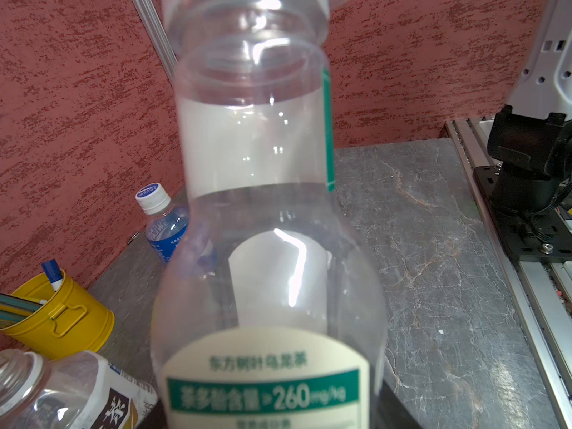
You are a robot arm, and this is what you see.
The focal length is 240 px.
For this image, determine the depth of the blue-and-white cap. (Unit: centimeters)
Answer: It's about 26.1 cm away.
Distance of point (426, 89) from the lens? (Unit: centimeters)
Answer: It's roughly 59.5 cm from the lens.
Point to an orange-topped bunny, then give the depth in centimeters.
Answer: I don't see the orange-topped bunny anywhere in the frame.
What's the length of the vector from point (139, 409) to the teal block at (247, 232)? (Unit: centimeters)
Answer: There isn't a teal block in this view.
